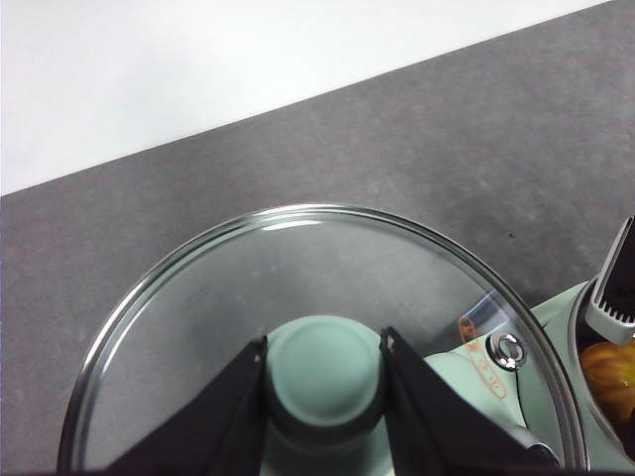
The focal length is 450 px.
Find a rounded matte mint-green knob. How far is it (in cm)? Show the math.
Position in the image: (324, 379)
Edges: (324, 316), (324, 445)
Apparent span = 445 − 316 = 129 px
True span ≈ 2.8 cm
Distance = focal length × true span / apparent span = 450 × 2.8 / 129 = 9.8 cm
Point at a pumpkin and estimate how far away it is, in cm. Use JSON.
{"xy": [607, 361], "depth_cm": 27.1}
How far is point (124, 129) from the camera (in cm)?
49.9
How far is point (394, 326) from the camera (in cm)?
16.4
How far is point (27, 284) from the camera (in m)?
0.437
